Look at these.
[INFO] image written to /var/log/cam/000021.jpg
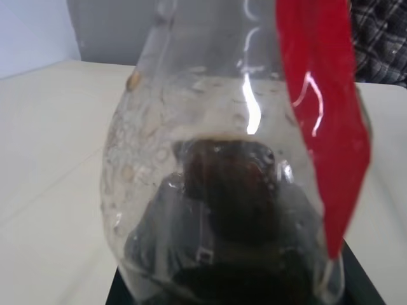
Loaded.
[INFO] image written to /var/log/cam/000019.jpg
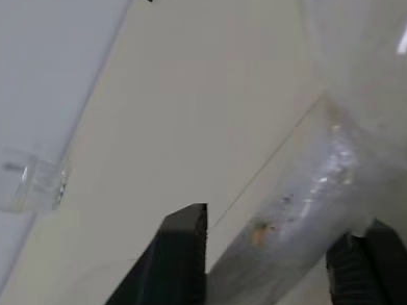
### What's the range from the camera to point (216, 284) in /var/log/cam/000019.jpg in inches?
3.5 inches

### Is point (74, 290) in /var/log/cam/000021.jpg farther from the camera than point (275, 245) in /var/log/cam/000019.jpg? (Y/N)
Y

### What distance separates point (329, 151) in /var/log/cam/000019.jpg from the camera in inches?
2.9 inches

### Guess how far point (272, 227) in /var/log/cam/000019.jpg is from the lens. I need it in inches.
3.1 inches

